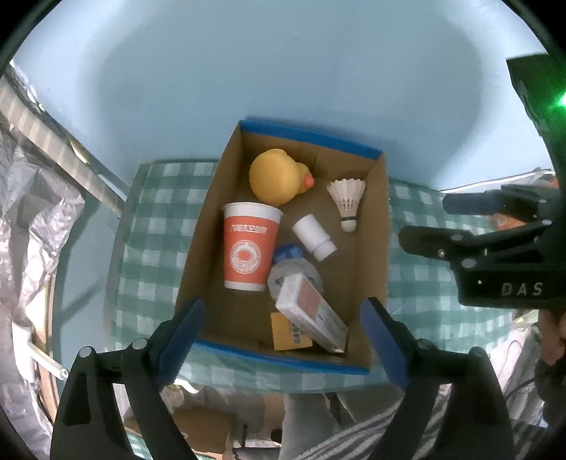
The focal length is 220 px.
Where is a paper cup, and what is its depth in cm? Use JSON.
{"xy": [250, 224], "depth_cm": 25.7}
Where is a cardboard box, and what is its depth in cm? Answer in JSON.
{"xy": [354, 274], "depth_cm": 31.8}
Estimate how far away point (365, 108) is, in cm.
24.4
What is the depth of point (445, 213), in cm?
38.1
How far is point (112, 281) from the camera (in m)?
0.28
